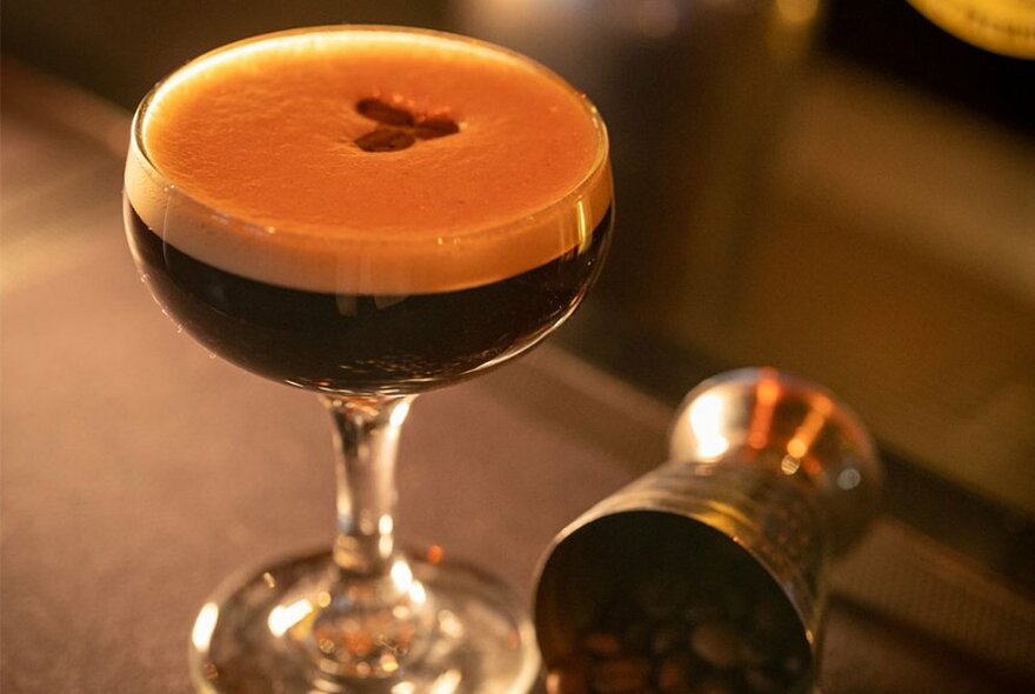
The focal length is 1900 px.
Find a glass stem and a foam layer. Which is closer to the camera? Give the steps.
Glass stem: at (367, 480), depth ≈ 40.6 cm
Foam layer: at (345, 200), depth ≈ 33.5 cm
Comparison: 33.5 < 40.6
Closer to the camera: foam layer
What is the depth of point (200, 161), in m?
0.344
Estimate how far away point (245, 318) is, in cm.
33.9
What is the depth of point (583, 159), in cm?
35.7
